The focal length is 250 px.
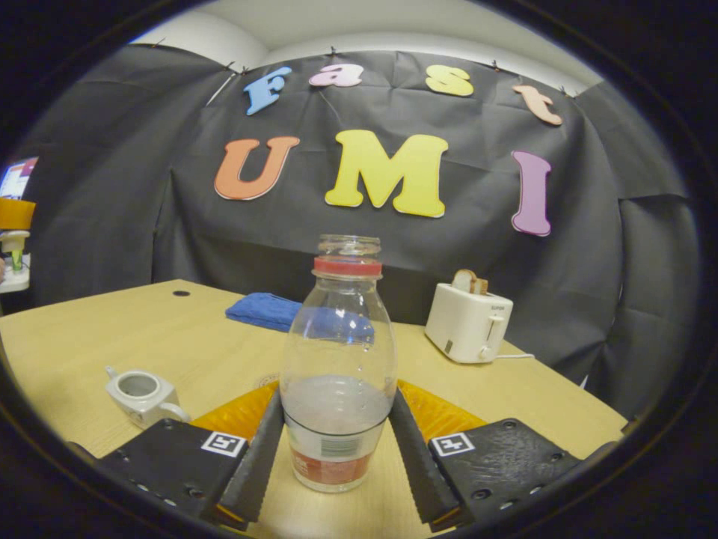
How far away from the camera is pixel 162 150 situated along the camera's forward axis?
632 millimetres

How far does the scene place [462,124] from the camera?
0.596 meters

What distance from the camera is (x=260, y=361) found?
326mm

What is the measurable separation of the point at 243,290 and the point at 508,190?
2.896ft

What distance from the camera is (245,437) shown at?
66mm

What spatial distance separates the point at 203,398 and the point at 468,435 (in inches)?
11.10

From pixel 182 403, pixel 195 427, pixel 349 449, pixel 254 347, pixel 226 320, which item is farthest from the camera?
pixel 226 320

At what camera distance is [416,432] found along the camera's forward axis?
76 mm

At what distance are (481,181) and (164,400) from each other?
0.793 meters

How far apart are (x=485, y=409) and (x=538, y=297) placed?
469 mm

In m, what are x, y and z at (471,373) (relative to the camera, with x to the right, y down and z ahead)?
(0.217, 0.220, 0.381)

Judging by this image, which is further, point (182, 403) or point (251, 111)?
point (251, 111)

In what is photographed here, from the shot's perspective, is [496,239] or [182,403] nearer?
[182,403]

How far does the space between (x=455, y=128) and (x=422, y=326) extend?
71.5 cm

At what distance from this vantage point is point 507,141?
0.556m

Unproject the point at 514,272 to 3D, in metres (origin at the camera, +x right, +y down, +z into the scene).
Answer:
(0.439, 0.005, 0.578)

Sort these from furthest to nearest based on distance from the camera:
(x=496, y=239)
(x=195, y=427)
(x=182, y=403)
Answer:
(x=496, y=239) → (x=182, y=403) → (x=195, y=427)

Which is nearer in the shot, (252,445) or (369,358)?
(252,445)

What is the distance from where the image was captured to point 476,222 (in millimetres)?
589

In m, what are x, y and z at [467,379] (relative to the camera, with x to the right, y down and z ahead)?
(0.198, 0.220, 0.358)

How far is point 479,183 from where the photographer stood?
0.583m

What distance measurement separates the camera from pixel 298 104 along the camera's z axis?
709 millimetres

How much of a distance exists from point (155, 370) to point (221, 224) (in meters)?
0.620
